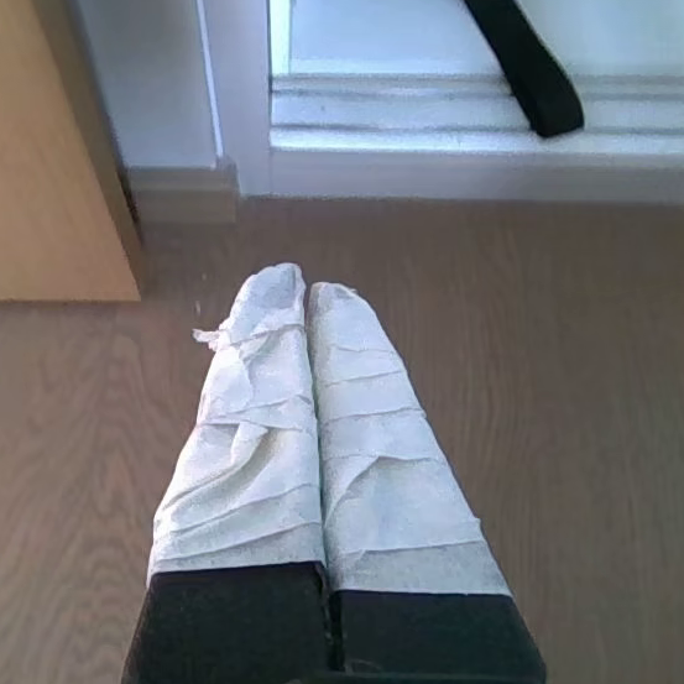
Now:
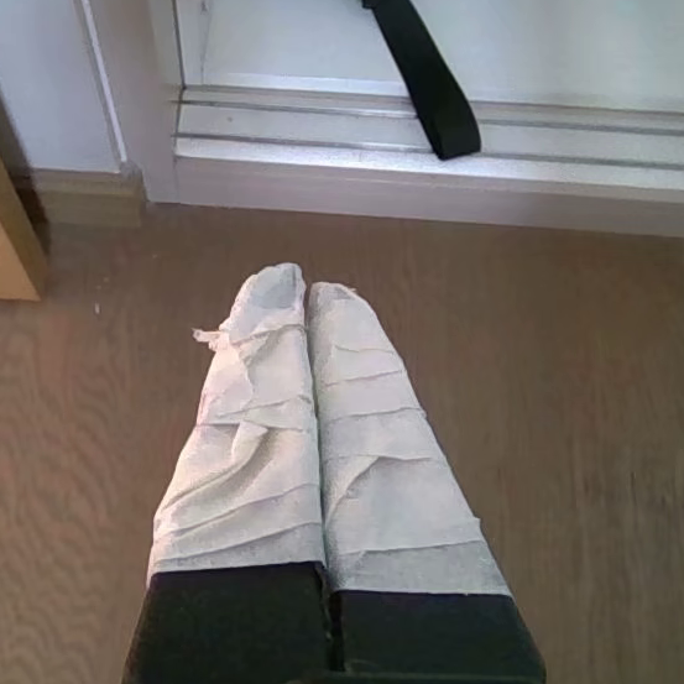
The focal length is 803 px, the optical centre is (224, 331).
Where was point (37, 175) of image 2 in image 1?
[132, 173]
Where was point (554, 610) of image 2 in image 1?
out of view
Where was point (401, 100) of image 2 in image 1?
[496, 79]
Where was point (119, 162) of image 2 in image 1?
[215, 157]
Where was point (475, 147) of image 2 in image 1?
[577, 124]
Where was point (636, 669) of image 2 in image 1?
out of view
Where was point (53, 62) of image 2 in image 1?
[161, 58]
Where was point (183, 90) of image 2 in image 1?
[272, 80]
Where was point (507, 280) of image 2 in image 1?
[612, 257]
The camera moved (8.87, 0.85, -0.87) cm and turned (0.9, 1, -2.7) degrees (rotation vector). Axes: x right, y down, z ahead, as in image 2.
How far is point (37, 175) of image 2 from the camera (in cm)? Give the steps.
Match in image 1: (132, 173)
Lens distortion: small
Without the rotation = (132, 173) rotated by (-0.9, -1, 2.7) degrees = (125, 181)
Parallax in x = 125 − 37 = 88 px
Pixels from centre = 125 − 224 = -99 px
Depth = (focal length × move right − pixels from centre × move ahead) ÷ parallax = (803 × 8.87 − (-99) × (-0.87)) ÷ 88 = (7122.61 − 86.13) ÷ 88 = 7036.48 ÷ 88 = 80.0 cm
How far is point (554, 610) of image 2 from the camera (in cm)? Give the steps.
Match in image 1: out of view, so can't triangulate
Depth by eye ≈ 68.1 cm
